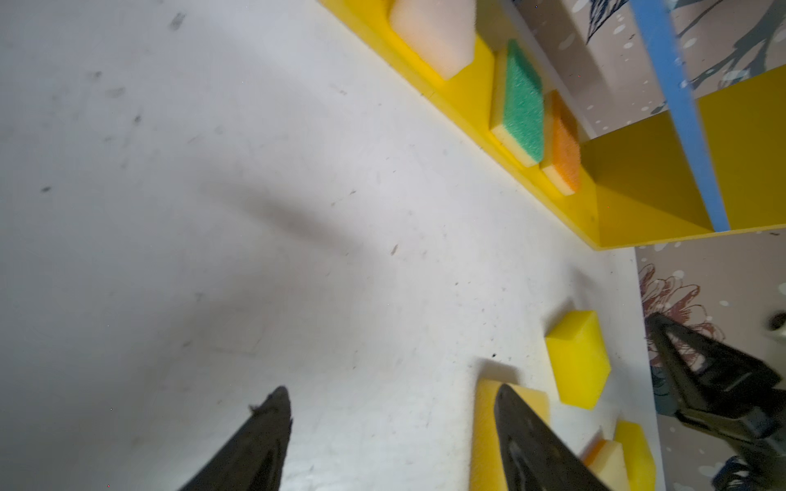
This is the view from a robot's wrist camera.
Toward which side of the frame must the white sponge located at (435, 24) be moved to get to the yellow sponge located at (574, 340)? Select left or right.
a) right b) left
a
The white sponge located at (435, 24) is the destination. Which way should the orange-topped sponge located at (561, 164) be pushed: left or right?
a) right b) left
b
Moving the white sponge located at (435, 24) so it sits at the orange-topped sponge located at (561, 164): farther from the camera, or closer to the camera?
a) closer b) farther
b
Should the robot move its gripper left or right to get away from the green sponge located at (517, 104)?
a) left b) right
a
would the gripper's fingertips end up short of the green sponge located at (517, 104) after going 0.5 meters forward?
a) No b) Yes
a
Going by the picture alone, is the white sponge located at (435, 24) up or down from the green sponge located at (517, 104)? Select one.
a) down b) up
b
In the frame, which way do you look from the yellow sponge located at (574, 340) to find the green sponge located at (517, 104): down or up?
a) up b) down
a
